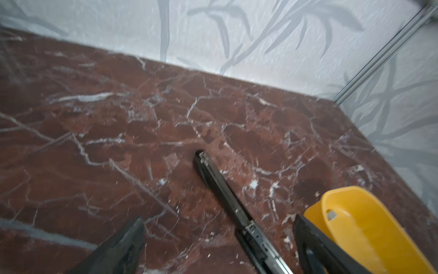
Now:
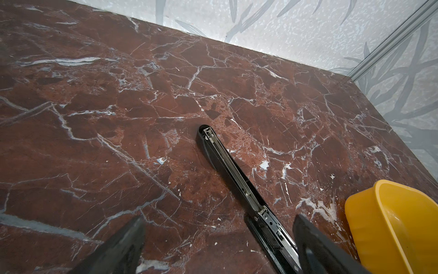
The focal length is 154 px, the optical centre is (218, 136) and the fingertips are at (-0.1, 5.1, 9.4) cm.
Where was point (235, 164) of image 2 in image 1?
[226, 183]
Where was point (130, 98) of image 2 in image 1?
[137, 127]
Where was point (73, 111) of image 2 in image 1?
[90, 139]
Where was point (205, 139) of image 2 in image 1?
[201, 162]
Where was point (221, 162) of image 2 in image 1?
[214, 181]
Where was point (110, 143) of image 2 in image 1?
[119, 167]
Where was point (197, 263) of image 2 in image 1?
[192, 272]
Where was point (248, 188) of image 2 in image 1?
[238, 205]
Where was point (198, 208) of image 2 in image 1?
[194, 223]
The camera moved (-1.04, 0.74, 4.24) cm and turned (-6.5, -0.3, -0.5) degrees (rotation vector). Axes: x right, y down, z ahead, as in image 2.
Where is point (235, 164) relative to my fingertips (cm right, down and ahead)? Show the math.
In image 1: (226, 183)
Lens distortion: small
Corrected for the turn = (226, 183) rotated by (6.5, 0.3, 0.5) degrees = (226, 165)
Shift in x = 226 - 235 = -9 px, too small to triangulate
Depth ≈ 22.5 cm
Right of the camera ≈ 2.5 cm
Down from the camera ≈ 3.8 cm
From the fingertips = (right, down, depth) - fingertips = (2.5, 3.8, 22.5) - (-0.1, 5.1, 9.4) = (2.6, -1.3, 13.1) cm
Between the fingers? no
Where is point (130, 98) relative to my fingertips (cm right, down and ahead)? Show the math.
In image 1: (137, 127)
Lens distortion: small, but non-square pixels can throw off triangulation
Depth ≈ 25.8 cm
Right of the camera ≈ -14.8 cm
Down from the camera ≈ -5.9 cm
From the fingertips = (right, down, depth) - fingertips = (-14.8, -5.9, 25.8) - (-0.1, 5.1, 9.4) = (-14.7, -11.0, 16.4) cm
Between the fingers? no
